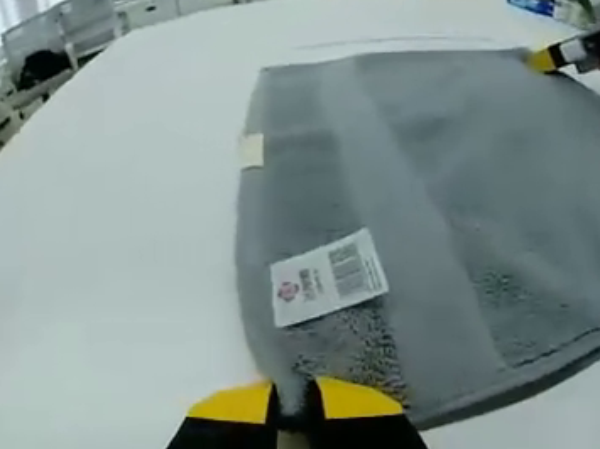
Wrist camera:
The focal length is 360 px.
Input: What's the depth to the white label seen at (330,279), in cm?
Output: 15.2 cm.
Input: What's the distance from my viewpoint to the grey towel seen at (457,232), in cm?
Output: 16.3 cm.
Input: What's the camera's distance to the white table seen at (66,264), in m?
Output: 0.186 m.
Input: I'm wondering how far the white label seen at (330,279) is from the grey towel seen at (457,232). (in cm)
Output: 6.6 cm.
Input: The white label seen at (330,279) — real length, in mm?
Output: 49 mm.
